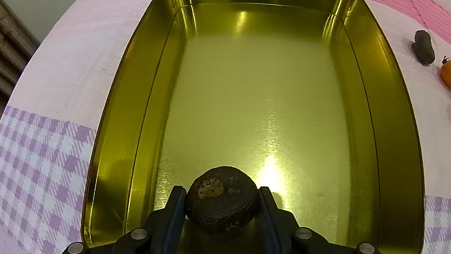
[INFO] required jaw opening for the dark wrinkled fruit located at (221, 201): 3.5 cm
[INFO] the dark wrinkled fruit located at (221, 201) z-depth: 10.3 cm
